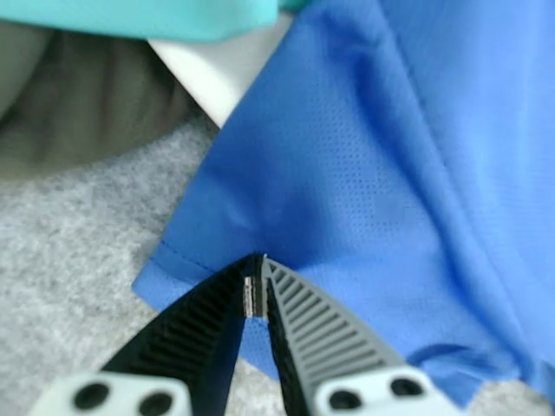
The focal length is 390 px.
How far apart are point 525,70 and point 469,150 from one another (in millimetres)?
25

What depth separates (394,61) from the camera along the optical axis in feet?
0.332

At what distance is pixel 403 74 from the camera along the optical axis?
4.03 inches

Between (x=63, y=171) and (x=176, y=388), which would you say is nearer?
(x=176, y=388)

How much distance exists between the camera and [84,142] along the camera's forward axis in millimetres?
104

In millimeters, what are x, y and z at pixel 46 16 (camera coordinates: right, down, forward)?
(-50, -42, 88)

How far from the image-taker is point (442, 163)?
0.110 meters

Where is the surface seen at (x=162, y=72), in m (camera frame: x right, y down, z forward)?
(-0.028, -0.034, 0.102)

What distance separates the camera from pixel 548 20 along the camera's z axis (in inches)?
4.03

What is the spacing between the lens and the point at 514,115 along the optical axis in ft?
0.359

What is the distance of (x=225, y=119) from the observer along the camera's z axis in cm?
10.6

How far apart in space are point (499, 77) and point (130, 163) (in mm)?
101

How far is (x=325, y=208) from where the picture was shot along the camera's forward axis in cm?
11.4

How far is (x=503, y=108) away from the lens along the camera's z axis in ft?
0.355

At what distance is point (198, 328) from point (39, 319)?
5.4cm

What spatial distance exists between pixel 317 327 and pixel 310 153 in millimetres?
46

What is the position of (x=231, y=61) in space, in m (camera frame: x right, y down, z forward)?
(-0.010, -0.036, 0.100)

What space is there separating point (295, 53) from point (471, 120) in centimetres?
5.1

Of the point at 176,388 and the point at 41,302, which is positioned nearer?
the point at 176,388

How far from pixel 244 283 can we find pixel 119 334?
41mm

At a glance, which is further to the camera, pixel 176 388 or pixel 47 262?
pixel 47 262
